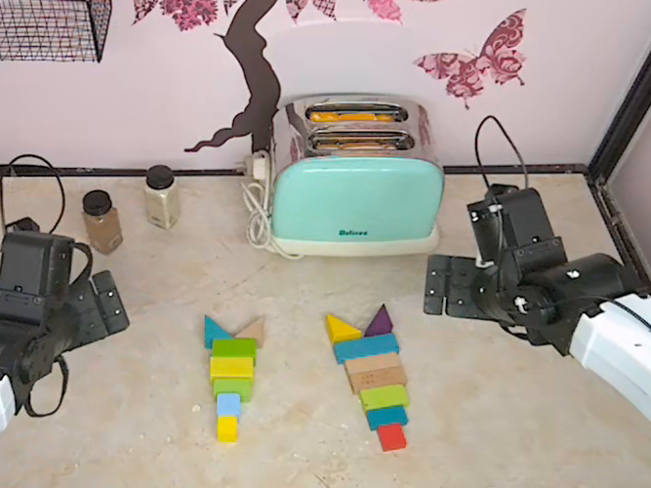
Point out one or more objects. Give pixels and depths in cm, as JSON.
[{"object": "red cube", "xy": [392, 437], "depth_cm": 92.7}, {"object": "purple triangular block", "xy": [380, 325], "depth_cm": 101.1}, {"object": "green block", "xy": [371, 396], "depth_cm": 96.0}, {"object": "yellow rectangular block", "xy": [220, 369], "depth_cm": 96.9}, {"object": "natural wood plank block", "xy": [362, 375], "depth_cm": 97.5}, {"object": "natural wood block", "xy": [388, 364], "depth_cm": 99.2}]
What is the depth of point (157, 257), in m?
1.128
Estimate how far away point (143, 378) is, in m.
0.992
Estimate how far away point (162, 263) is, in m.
1.124
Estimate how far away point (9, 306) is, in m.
0.624
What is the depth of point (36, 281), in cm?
61.7
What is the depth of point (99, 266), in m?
1.111
